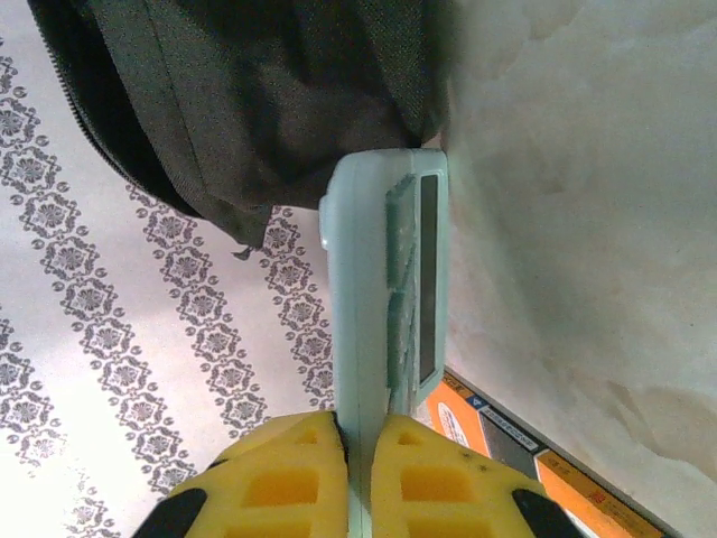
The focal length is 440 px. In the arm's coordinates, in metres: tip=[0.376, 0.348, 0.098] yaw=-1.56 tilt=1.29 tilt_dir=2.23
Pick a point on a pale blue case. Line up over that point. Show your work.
Pale blue case: pixel (370, 212)
Where the gripper would land: (682, 311)
Offset right in the image ≈ -0.031 m
Offset up in the image ≈ 0.036 m
Image right, in the arm's axes = (cos(yaw), sin(yaw)) = (cos(-1.56), sin(-1.56)) = (0.011, -1.000)
Image up, in the arm's axes = (-sin(yaw), cos(yaw)) = (1.000, 0.011)
Move = offset right × image right + offset up × image up = -0.031 × (0.011, -1.000) + 0.036 × (1.000, 0.011) = (0.036, 0.031) m
New position = tip + move = (0.376, 0.348) + (0.036, 0.031) = (0.412, 0.379) m
Length of the move = √(0.036² + 0.031²) = 0.048 m
Lined up to begin with (within 0.02 m)? 0.048 ≥ 0.02, so no
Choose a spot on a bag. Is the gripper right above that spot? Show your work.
Bag: pixel (227, 107)
Where the gripper would land: (682, 311)
Offset right in the image ≈ -0.120 m
Offset up in the image ≈ -0.008 m, ignoring height (the point only appears above the landing spot because of the viewpoint)
Image right, in the arm's axes = (cos(yaw), sin(yaw)) = (cos(-1.56), sin(-1.56)) = (0.011, -1.000)
Image up, in the arm's axes = (-sin(yaw), cos(yaw)) = (1.000, 0.011)
Move = offset right × image right + offset up × image up = -0.120 × (0.011, -1.000) + (-0.008) × (1.000, 0.011) = (-0.009, 0.120) m
New position = tip + move = (0.376, 0.348) + (-0.009, 0.120) = (0.367, 0.468) m
Length of the move = √((-0.009)² + 0.120²) = 0.120 m
Lined up (within 0.02 m)? 0.120 ≥ 0.02, so no
